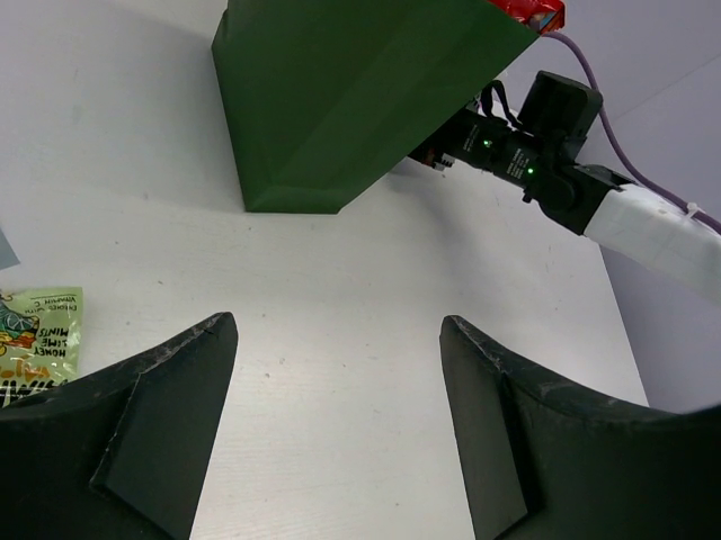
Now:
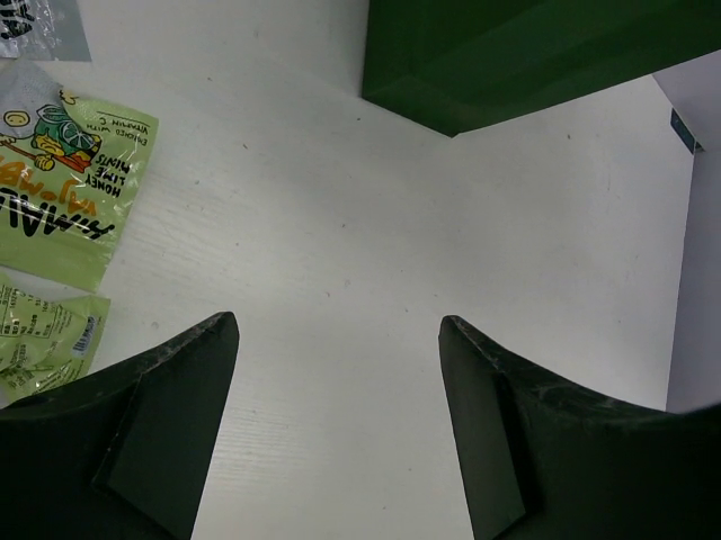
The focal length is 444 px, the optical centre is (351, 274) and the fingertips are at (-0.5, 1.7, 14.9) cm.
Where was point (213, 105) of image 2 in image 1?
[125, 260]
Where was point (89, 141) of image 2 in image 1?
[29, 322]
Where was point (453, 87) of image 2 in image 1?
[309, 181]
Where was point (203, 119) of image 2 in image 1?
[119, 274]
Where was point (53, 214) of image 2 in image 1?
[14, 387]
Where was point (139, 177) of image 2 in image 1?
[78, 335]
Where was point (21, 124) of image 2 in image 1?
out of view
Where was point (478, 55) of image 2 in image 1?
[311, 156]
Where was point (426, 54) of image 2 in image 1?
[276, 168]
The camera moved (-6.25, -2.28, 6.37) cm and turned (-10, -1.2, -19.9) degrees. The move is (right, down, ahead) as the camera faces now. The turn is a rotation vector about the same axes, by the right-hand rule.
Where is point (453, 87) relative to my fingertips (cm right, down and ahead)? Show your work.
In image 1: (309, 181)
Lens distortion: small
Corrected for the turn = (309, 181) rotated by (10, 1.2, 19.9) degrees = (366, 90)
Disparity in x = 366 - 453 = -87 px
Pixels from centre = 366 - 351 = 15 px
Depth = (focal length * move right - pixels from centre * move ahead) / disparity = (444 * (-6.25) - 15 * 6.37) / (-87) = (-2775 - 95.55) / (-87) = -2870.55 / (-87) = 33.0 cm
Right of the camera ≈ 7.6 cm
Down from the camera ≈ -14.1 cm
Offset = (right, down, depth) - fingertips = (7.6, -14.1, 33.0) - (-0.5, 1.7, 14.9) = (8.1, -15.8, 18.1) cm
If I closed now, would that point be between the fingertips? no
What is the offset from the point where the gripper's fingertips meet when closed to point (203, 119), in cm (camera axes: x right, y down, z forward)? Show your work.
In image 1: (119, 274)
Lens distortion: small
Corrected for the turn = (119, 274) rotated by (10, 1.2, 19.9) degrees = (151, 118)
Disparity in x = 151 - 203 = -52 px
Pixels from centre = 151 - 351 = -200 px
Depth = (focal length * move right - pixels from centre * move ahead) / disparity = (444 * (-6.25) - (-200) * 6.37) / (-52) = (-2775 - (-1274)) / (-52) = -1501 / (-52) = 28.9 cm
Right of the camera ≈ -9.8 cm
Down from the camera ≈ -10.2 cm
Offset = (right, down, depth) - fingertips = (-9.8, -10.2, 28.9) - (-0.5, 1.7, 14.9) = (-9.3, -11.9, 14.0) cm
If I closed now, would that point be between the fingertips? no
